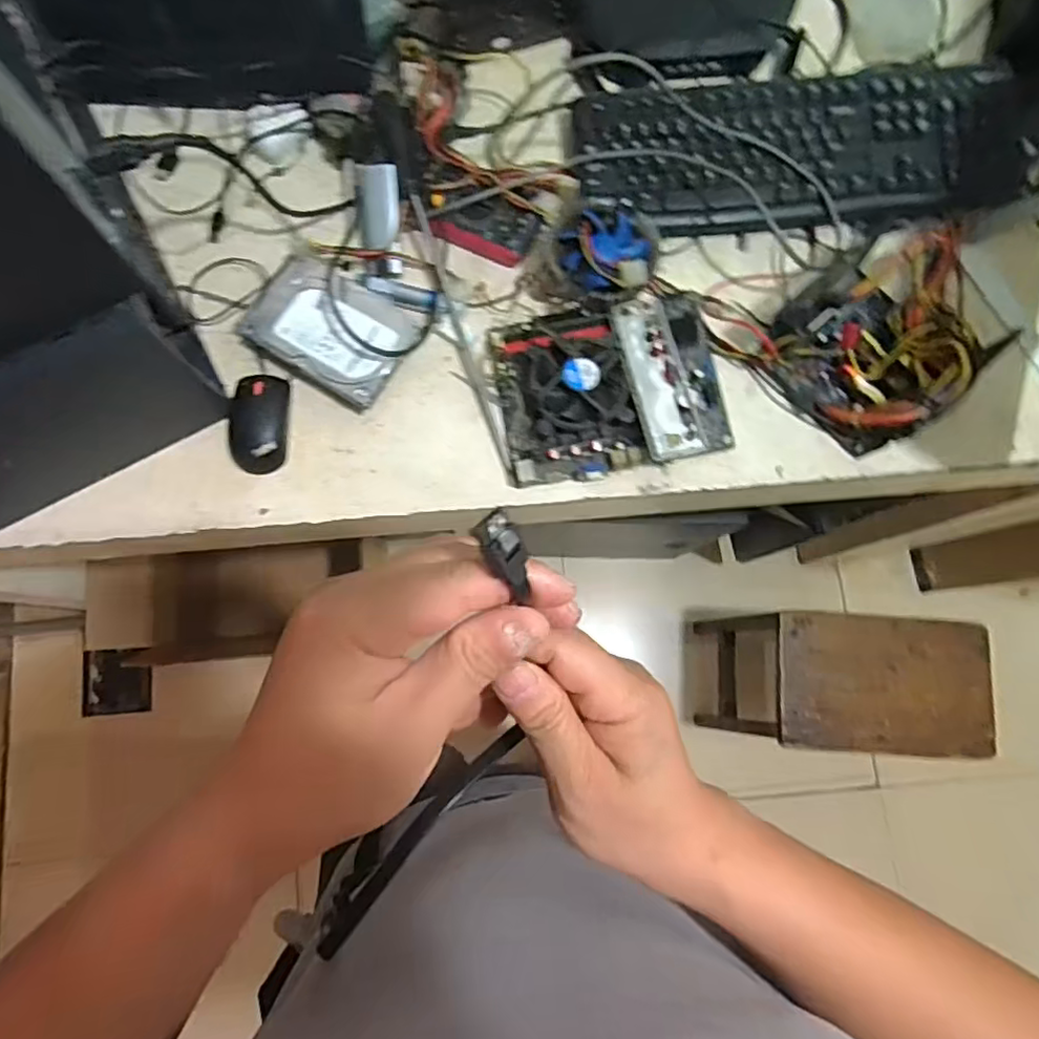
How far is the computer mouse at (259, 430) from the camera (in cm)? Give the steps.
Endpoints: (261, 373), (254, 475)
True size ~ 10.1 cm
Size in the image = sqrt((261 - 254)**2 + (475 - 373)**2) = 102 px
Focal length ~ 650 px
Depth = focal length * true size / size in the image = 650 * 10.1 / 102 = 64.4 cm
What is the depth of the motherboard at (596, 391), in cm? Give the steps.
Endpoints: (499, 412), (715, 365)
True size ~ 21.4 cm
Size in the image = sqrt((715 - 499)**2 + (412 - 365)**2) = 221 px
Depth = focal length * true size / size in the image = 650 * 21.4 / 221 = 62.9 cm
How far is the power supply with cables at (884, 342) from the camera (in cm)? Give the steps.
Endpoints: (776, 391), (958, 231)
True size ~ 23.1 cm
Size in the image = sqrt((958 - 776)**2 + (391 - 231)**2) = 242 px
Depth = focal length * true size / size in the image = 650 * 23.1 / 242 = 62.0 cm
